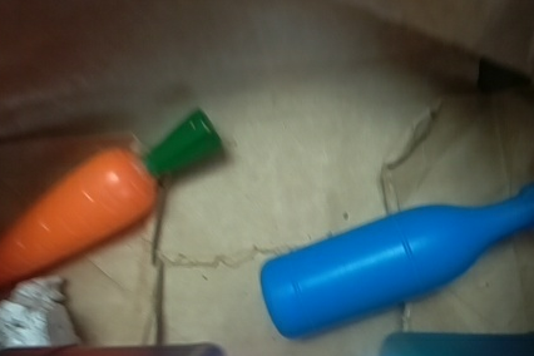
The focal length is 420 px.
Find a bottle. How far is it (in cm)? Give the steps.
Position in the image: (395, 258)
Opposite edges: (397, 214), (426, 294)
Span in the image = sqrt((426 - 397)^2 + (294 - 214)^2) = 85 px
Physical span: about 3.2 cm
Depth = focal length * physical span / span in the image = 420 * 3.2 / 85 = 15.8 cm
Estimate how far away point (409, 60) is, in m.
0.18
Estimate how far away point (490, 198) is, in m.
0.17
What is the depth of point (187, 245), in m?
0.18
